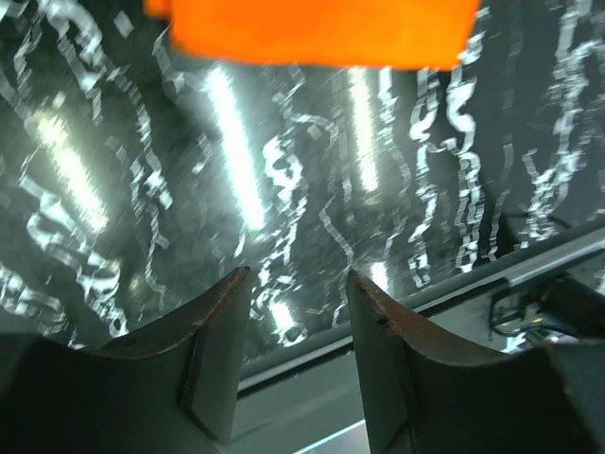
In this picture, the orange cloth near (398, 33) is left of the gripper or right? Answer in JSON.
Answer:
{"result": "right"}
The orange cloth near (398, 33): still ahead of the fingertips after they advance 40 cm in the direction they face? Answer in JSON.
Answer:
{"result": false}
